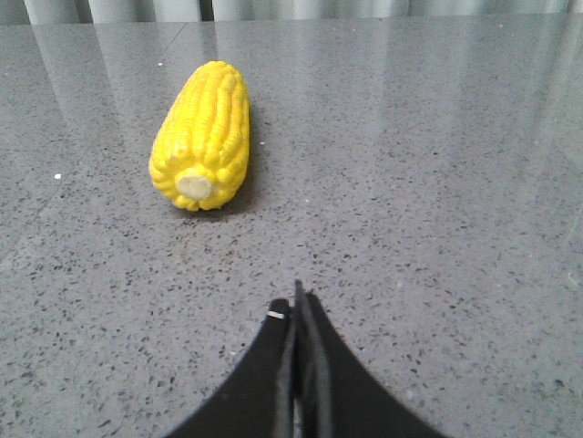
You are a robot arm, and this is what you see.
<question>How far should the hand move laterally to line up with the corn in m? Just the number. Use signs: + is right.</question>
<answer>-0.047</answer>
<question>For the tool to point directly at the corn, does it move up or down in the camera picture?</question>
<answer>up</answer>
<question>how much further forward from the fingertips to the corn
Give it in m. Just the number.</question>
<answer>0.126</answer>
